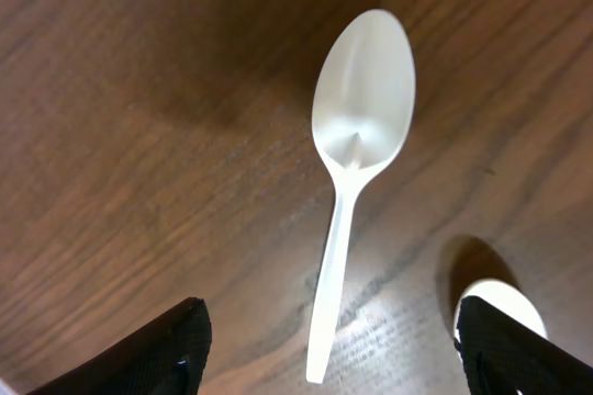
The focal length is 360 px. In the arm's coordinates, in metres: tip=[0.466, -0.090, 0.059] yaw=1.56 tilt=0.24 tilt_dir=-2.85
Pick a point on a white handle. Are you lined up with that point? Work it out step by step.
White handle: at (328, 290)
Spot straight below the gripper: (338, 244)
Error right in the picture ≈ -0.005 m
Error up in the picture ≈ -0.023 m
Picture right, in the arm's axes = (cos(yaw), sin(yaw)) = (cos(1.56), sin(1.56)) = (0.011, 1.000)
Picture up, in the arm's axes = (-sin(yaw), cos(yaw)) = (-1.000, 0.011)
Move = error right * picture right + error up * picture up = -0.005 * (0.011, 1.000) + (-0.023) * (-1.000, 0.011) = (0.023, -0.005) m
Target = tip + move = (0.466, -0.090) + (0.023, -0.005) = (0.489, -0.095) m
Distance to move = sqrt(0.023^2 + (-0.005)^2) = 0.024 m
Lined up (within 0.02 m)? 0.024 >= 0.02, so no
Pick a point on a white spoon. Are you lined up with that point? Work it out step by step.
White spoon: at (366, 88)
Spot straight below the gripper: (338, 244)
Error right in the picture ≈ 0.010 m
Error up in the picture ≈ 0.066 m
Picture right, in the arm's axes = (cos(yaw), sin(yaw)) = (cos(1.56), sin(1.56)) = (0.011, 1.000)
Picture up, in the arm's axes = (-sin(yaw), cos(yaw)) = (-1.000, 0.011)
Move = error right * picture right + error up * picture up = 0.010 * (0.011, 1.000) + 0.066 * (-1.000, 0.011) = (-0.066, 0.011) m
Target = tip + move = (0.466, -0.090) + (-0.066, 0.011) = (0.400, -0.079) m
Distance to move = sqrt((-0.066)^2 + 0.011^2) = 0.067 m
Lined up (within 0.02 m)? 0.067 >= 0.02, so no
